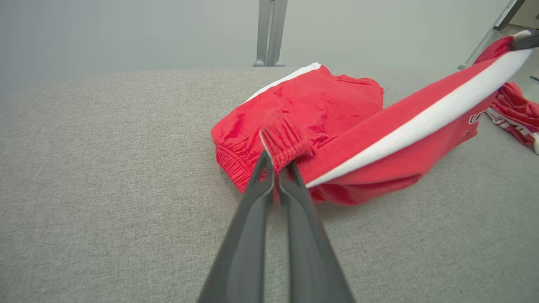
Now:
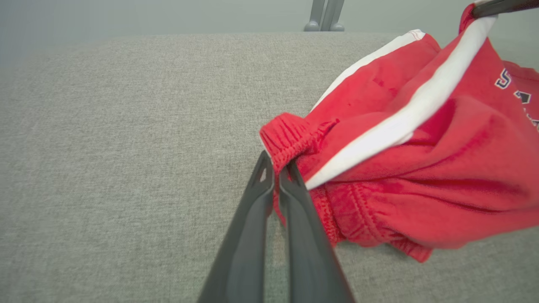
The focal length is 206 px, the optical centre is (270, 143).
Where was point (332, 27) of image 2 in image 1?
[275, 64]
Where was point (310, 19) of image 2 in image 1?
[257, 58]
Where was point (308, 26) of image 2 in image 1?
[256, 63]
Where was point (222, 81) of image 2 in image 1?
[178, 97]
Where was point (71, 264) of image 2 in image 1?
[78, 197]
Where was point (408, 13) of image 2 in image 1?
[329, 53]
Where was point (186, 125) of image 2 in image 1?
[153, 123]
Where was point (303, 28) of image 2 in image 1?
[252, 65]
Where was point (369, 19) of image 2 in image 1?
[301, 58]
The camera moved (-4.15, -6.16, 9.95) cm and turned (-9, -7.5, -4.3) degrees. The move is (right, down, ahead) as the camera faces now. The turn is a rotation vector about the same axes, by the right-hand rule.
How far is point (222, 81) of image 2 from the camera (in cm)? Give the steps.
In image 1: (178, 97)
Lens distortion: small
Without the rotation = (178, 97) rotated by (9, 7.5, 4.3) degrees = (210, 59)
Disparity in y = 59 - 81 = -22 px
Pixels from centre = 59 - 143 = -84 px
Depth = (focal length * move down - pixels from centre * move ahead) / disparity = (206 * (-6.16) - (-84) * 9.95) / (-22) = (-1268.96 - (-835.8)) / (-22) = -433.16 / (-22) = 19.7 cm
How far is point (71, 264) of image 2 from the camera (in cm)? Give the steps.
In image 1: (78, 197)
Lens distortion: too large to triangulate
Depth: about 10.8 cm
